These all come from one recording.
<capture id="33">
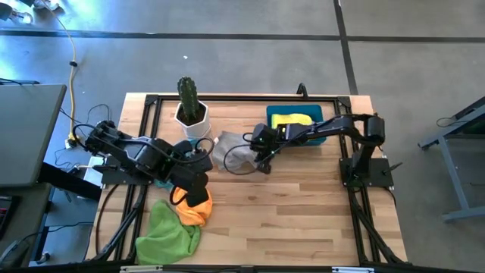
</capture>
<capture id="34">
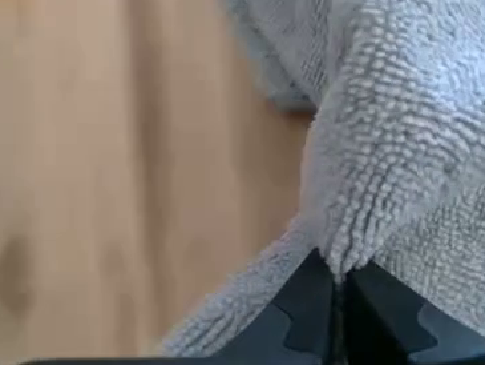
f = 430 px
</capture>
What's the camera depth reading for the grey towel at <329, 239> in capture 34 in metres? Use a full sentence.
The grey towel at <329, 239> in capture 34 lies at roughly 0.092 m from the camera.
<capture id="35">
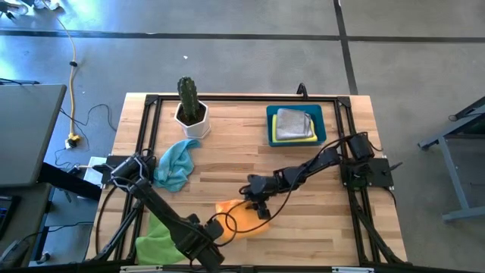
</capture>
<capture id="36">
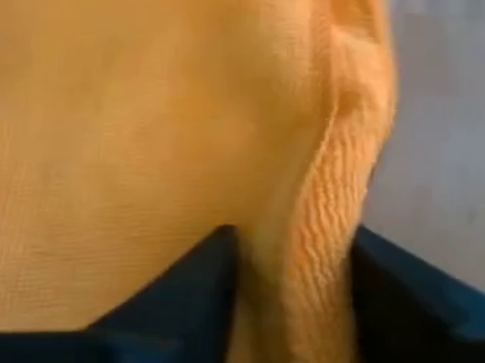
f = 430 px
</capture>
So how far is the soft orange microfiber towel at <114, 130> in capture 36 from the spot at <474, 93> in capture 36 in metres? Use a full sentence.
In the real scene, the soft orange microfiber towel at <114, 130> in capture 36 and the spot at <474, 93> in capture 36 are separated by 0.098 m, point to point.
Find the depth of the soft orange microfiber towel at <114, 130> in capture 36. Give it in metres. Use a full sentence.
From where the picture was taken, the soft orange microfiber towel at <114, 130> in capture 36 is about 0.119 m away.
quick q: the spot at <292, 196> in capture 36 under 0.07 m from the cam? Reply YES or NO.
NO
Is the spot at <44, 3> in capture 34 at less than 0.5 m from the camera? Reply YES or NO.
YES
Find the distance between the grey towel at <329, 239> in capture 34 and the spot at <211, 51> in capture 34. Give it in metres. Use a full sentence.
The vector from the grey towel at <329, 239> in capture 34 to the spot at <211, 51> in capture 34 has a length of 0.119 m.
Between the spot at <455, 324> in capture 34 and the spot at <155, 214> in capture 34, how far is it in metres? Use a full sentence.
The estimated distance from the spot at <455, 324> in capture 34 to the spot at <155, 214> in capture 34 is 0.137 m.
